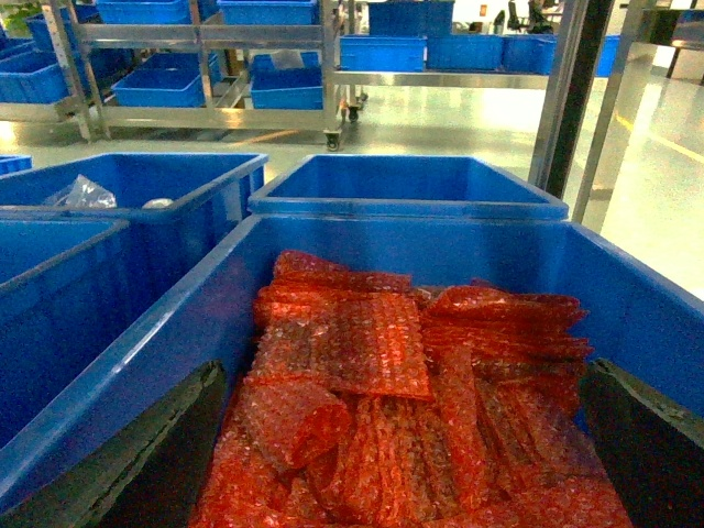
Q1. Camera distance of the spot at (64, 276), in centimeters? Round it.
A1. 36 centimeters.

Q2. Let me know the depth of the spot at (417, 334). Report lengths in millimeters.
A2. 371 millimeters.

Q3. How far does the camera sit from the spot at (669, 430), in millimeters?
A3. 77 millimeters.

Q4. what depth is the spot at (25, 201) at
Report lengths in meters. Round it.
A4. 0.70 meters.

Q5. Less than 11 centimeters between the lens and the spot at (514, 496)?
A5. No.

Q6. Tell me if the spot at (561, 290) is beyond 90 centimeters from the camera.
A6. No.

